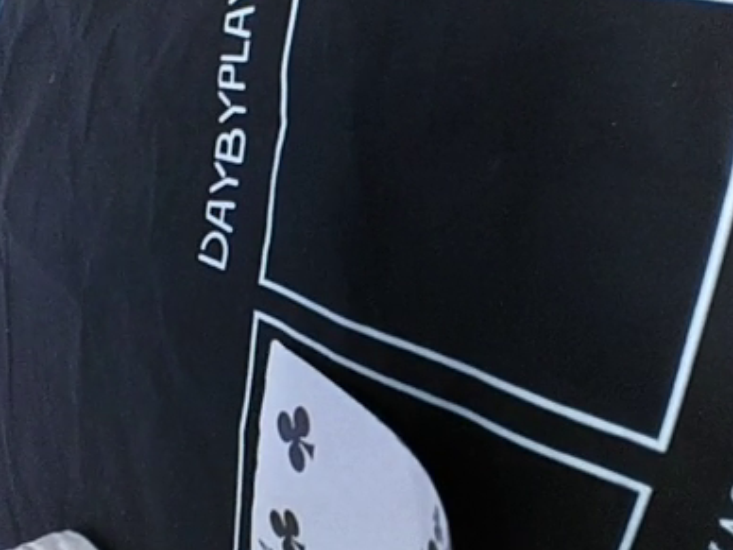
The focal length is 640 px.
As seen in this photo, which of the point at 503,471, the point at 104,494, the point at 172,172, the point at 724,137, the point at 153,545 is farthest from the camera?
the point at 104,494

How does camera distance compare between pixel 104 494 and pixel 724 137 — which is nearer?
pixel 724 137

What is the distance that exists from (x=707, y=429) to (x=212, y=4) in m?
0.15

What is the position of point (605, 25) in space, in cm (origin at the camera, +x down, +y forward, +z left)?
(-3.9, 9.0, -3.6)

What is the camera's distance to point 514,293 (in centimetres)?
10.4

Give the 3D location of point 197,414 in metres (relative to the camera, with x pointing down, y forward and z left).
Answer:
(0.037, 0.167, 0.046)

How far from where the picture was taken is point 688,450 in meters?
0.09

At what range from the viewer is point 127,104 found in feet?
0.60

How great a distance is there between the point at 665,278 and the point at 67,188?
20.2 cm

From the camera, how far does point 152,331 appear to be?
0.18 meters

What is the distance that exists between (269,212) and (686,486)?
10.1cm

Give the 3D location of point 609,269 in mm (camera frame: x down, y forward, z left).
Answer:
(-1, 93, -37)

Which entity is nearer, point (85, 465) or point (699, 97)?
point (699, 97)

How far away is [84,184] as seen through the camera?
206 mm

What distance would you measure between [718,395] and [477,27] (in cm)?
7.3

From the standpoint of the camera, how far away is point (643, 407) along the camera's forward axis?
3.55 inches

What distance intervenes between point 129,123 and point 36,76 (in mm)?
92

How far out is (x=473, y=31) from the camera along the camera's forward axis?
0.11 m

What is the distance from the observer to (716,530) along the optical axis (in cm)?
8.2

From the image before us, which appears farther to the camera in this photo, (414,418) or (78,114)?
(78,114)

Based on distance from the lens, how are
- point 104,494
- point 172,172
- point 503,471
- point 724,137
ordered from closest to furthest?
point 724,137 < point 503,471 < point 172,172 < point 104,494

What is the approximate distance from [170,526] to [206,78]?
131mm

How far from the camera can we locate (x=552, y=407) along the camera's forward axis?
0.10 meters
